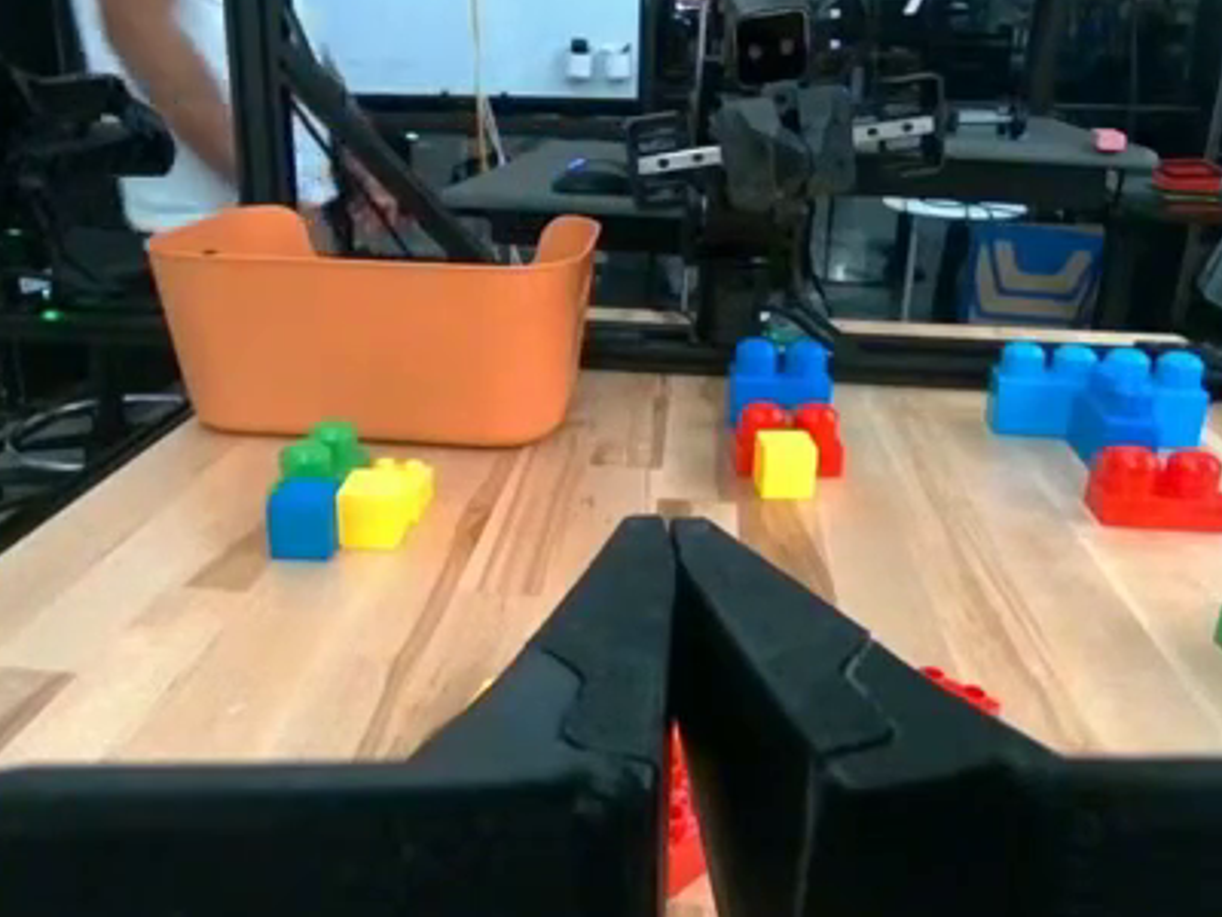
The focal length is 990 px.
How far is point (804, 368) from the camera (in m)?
0.638
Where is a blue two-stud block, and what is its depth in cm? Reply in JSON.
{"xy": [1031, 389], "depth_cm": 65.1}
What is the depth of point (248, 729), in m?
0.365
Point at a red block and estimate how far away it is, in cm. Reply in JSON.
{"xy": [1153, 493], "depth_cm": 52.7}
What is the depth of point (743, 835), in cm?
7.4
